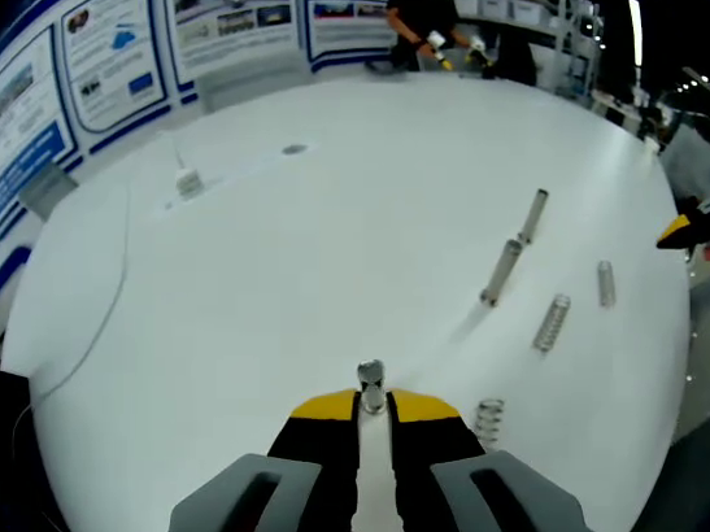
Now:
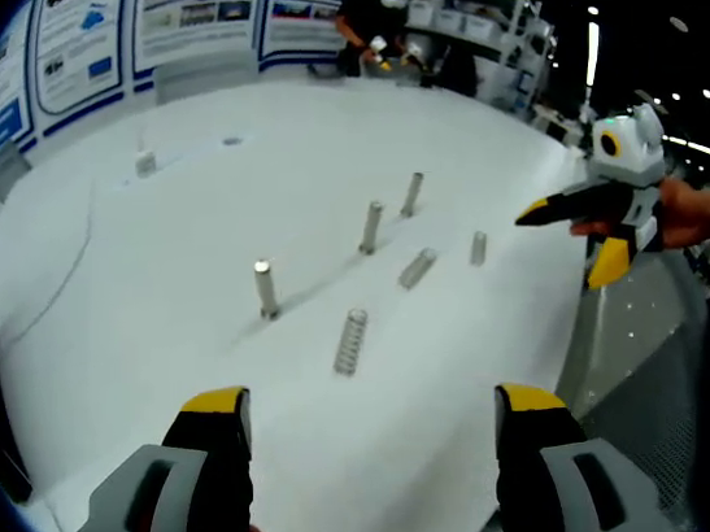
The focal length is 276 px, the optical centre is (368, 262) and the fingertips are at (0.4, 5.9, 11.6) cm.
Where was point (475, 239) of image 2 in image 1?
[599, 271]
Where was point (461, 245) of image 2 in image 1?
[586, 280]
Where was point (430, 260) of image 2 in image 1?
[564, 309]
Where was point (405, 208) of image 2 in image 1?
[523, 234]
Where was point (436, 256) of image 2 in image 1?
[569, 302]
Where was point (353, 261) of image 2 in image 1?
[475, 316]
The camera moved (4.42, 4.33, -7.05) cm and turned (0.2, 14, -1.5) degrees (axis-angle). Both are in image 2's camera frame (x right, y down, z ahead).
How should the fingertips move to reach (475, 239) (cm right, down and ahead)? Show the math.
Match in image 1: (599, 271)
Lens distortion: too large to triangulate
Depth: about 32.2 cm
Right of the camera: about 13.3 cm
Down from the camera: about -2.8 cm
Offset = (right, down, depth) - fingertips = (13.3, -2.8, 32.2) - (0.4, 5.9, 11.6) = (12.9, -8.7, 20.6) cm
Would the fingertips close on that exact spot? no
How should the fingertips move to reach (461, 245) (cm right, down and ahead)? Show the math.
Match in image 1: (586, 280)
Lens distortion: too large to triangulate
Depth: about 32.1 cm
Right of the camera: about 11.3 cm
Down from the camera: about -2.0 cm
Offset = (right, down, depth) - fingertips = (11.3, -2.0, 32.1) - (0.4, 5.9, 11.6) = (10.9, -7.9, 20.5) cm
Would the fingertips close on that exact spot? no
